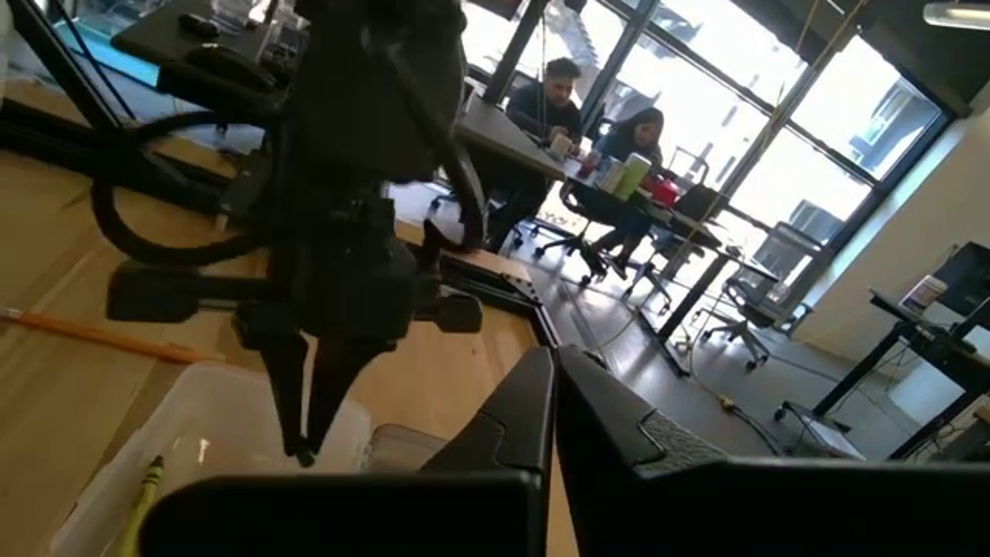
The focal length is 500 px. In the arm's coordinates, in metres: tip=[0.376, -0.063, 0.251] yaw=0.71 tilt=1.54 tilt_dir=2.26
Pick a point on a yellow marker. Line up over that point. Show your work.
Yellow marker: at (152, 478)
Spot straight below the gripper: below the image
Gap right in the image: about -0.127 m
Gap up in the image: about 0.135 m
Image right, in the arm's axes = (cos(yaw), sin(yaw)) = (cos(0.71), sin(0.71)) = (0.758, 0.652)
Image up, in the arm's axes = (-sin(yaw), cos(yaw)) = (-0.652, 0.758)
Move = gap right * image right + gap up * image up = -0.127 * (0.758, 0.652) + 0.135 * (-0.652, 0.758) = (-0.184, 0.020) m
Target = tip + move = (0.376, -0.063) + (-0.184, 0.020) = (0.192, -0.043) m
Length of the move = sqrt((-0.184)^2 + 0.020^2) = 0.185 m
Lined up to begin with (within 0.02 m)? 0.185 >= 0.02, so no
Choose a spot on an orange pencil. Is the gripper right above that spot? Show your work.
Orange pencil: at (180, 355)
Spot straight below the gripper: below the image
Gap right in the image: about -0.172 m
Gap up in the image: about 0.240 m
Image right, in the arm's axes = (cos(yaw), sin(yaw)) = (cos(0.71), sin(0.71)) = (0.758, 0.652)
Image up, in the arm's axes = (-sin(yaw), cos(yaw)) = (-0.652, 0.758)
Move = gap right * image right + gap up * image up = -0.172 * (0.758, 0.652) + 0.240 * (-0.652, 0.758) = (-0.287, 0.070) m
Target = tip + move = (0.376, -0.063) + (-0.287, 0.070) = (0.089, 0.007) m
Length of the move = sqrt((-0.287)^2 + 0.070^2) = 0.295 m
Lined up (within 0.02 m)? 0.295 >= 0.02, so no
